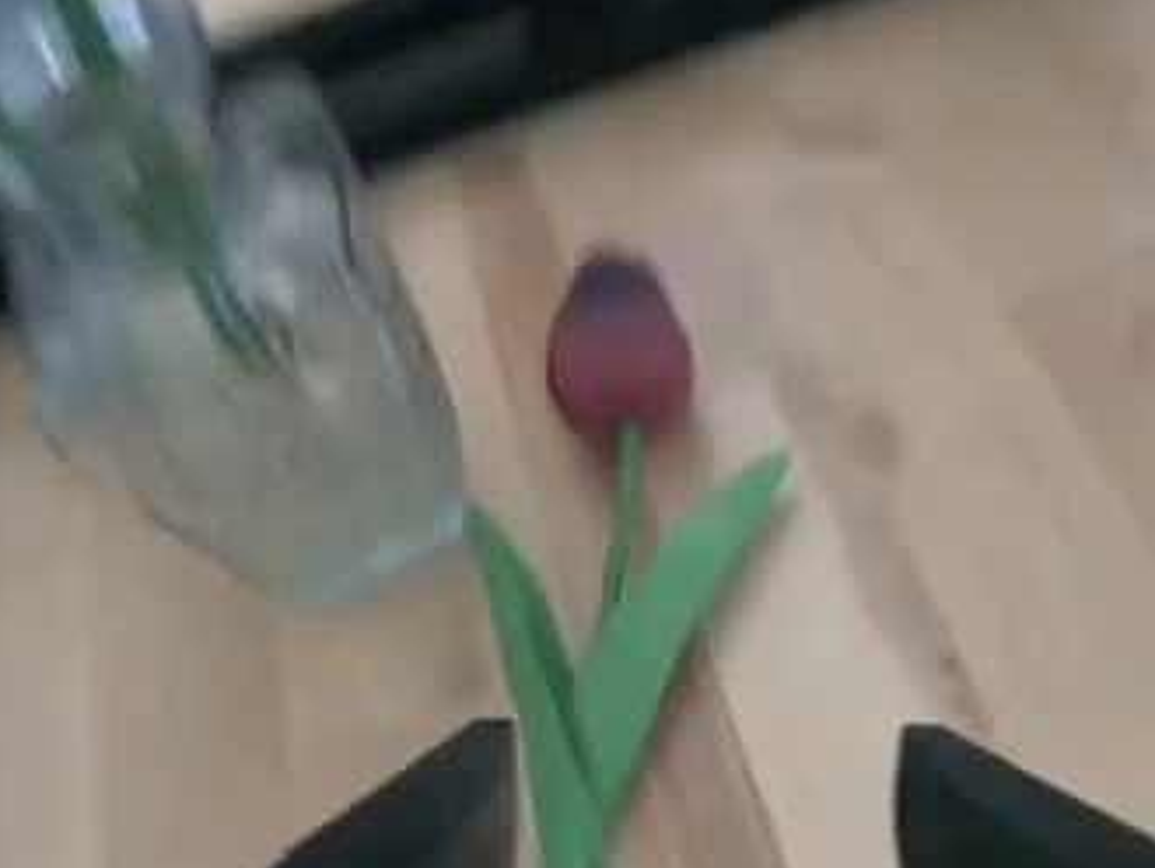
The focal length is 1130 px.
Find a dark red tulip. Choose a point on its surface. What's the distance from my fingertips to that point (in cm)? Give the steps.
Where the fingertips would meet: at (717, 758), depth ≈ 10.9 cm
Dark red tulip: at (617, 344), depth ≈ 25.4 cm
Ahead = object depth - fingertip depth = 25.4 - 10.9 = 14.5 cm
Right of the fingertips ≈ -0.8 cm
Down from the fingertips ≈ -6.8 cm
Straight-line distance = √(ahead² + right² + down²) = √(14.5² + (-0.8)² + (-6.8)²) = 16.0 cm
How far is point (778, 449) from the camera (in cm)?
25.4
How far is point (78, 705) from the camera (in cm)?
27.2
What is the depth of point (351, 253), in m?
0.210
